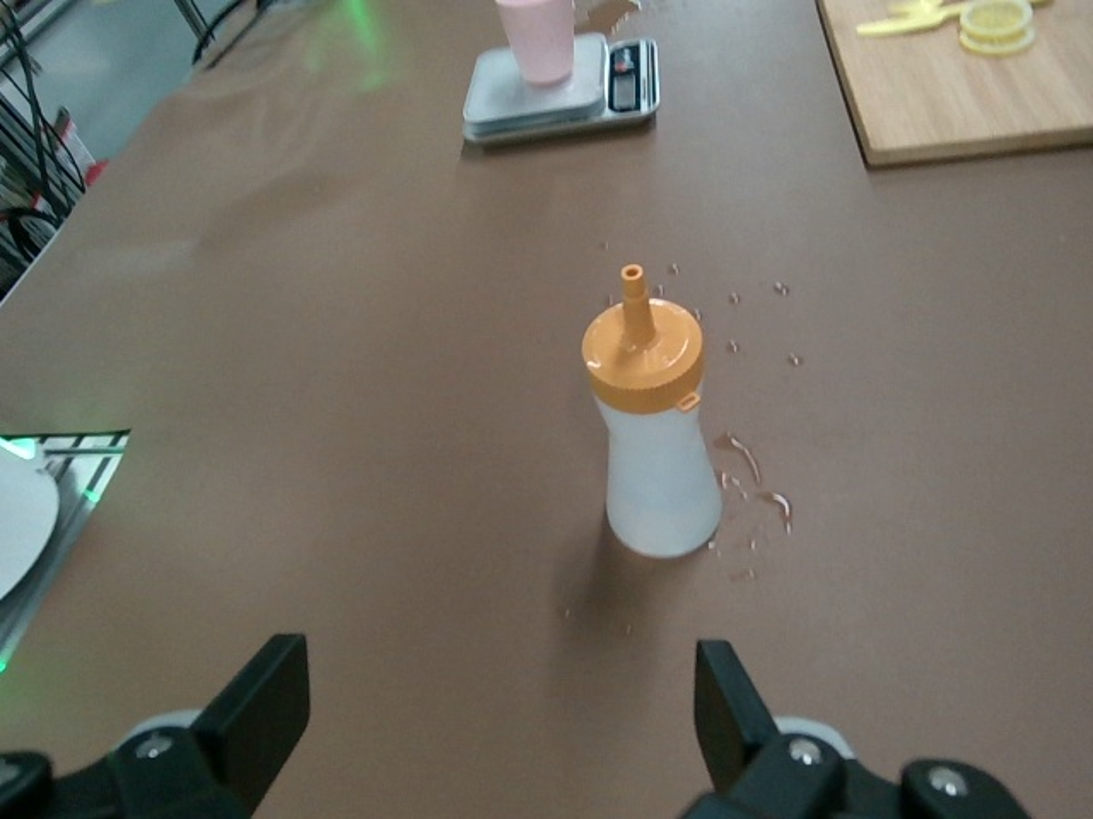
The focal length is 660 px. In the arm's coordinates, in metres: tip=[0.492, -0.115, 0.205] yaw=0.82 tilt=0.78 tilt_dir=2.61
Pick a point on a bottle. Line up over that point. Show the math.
Bottle: pixel (642, 345)
Spot straight below the gripper: (618, 775)
Error right in the image ≈ 0.043 m
Error up in the image ≈ 0.143 m
Image right, in the arm's axes = (cos(yaw), sin(yaw)) = (cos(0.82), sin(0.82)) = (0.682, 0.731)
Image up, in the arm's axes = (-sin(yaw), cos(yaw)) = (-0.731, 0.682)
Move = error right * image right + error up * image up = 0.043 * (0.682, 0.731) + 0.143 * (-0.731, 0.682) = (-0.075, 0.129) m
New position = tip + move = (0.492, -0.115) + (-0.075, 0.129) = (0.417, 0.014) m
Distance to move = sqrt((-0.075)^2 + 0.129^2) = 0.149 m
Already lined up (within 0.02 m)? 0.149 >= 0.02, so no
